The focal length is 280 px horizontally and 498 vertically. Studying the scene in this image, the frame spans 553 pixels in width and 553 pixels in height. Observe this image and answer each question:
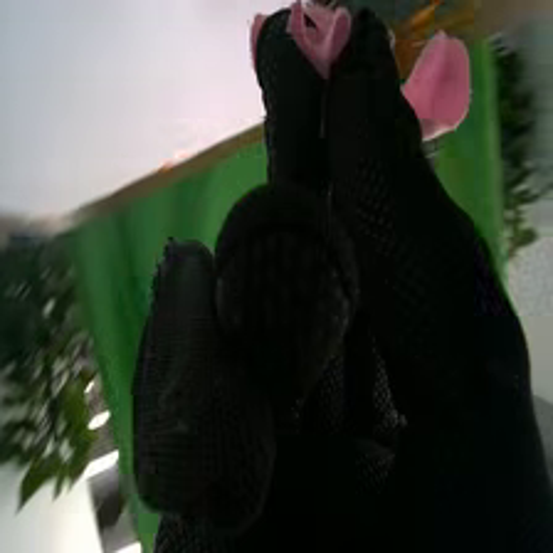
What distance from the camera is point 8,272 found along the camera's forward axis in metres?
2.125

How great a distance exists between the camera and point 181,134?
272mm

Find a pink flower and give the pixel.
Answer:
(440,87)

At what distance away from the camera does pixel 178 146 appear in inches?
11.55
